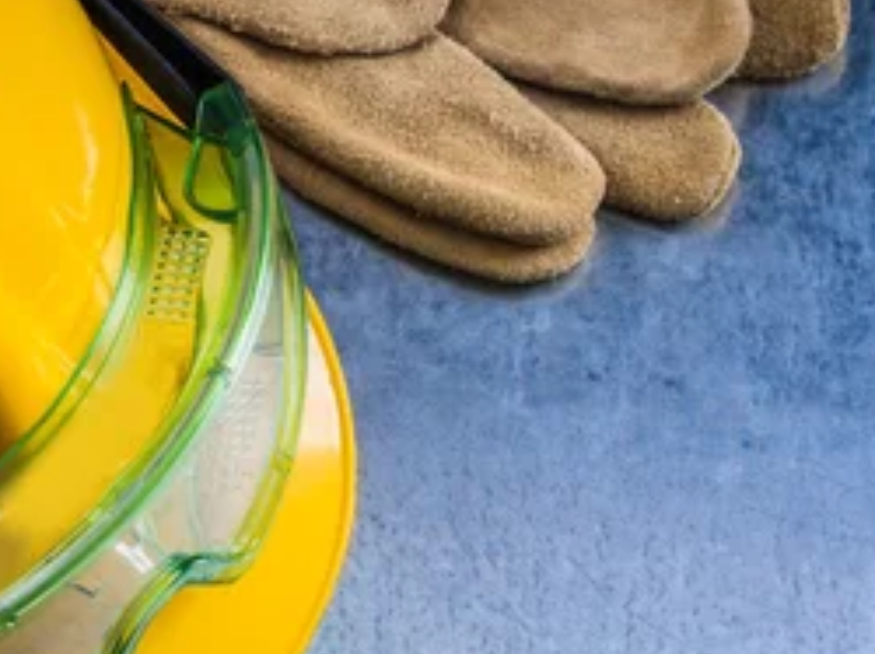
[INFO] the surface at column 1, row 386 observed depth: 63.4 cm
[INFO] the transparent green goggle lens at column 26, row 536 observed depth: 65.0 cm
[INFO] the glove finger at column 425, row 134 observed depth: 79.2 cm
[INFO] the surface at column 873, row 389 observed depth: 79.7 cm
[INFO] the surface at column 386, row 89 observed depth: 79.4 cm
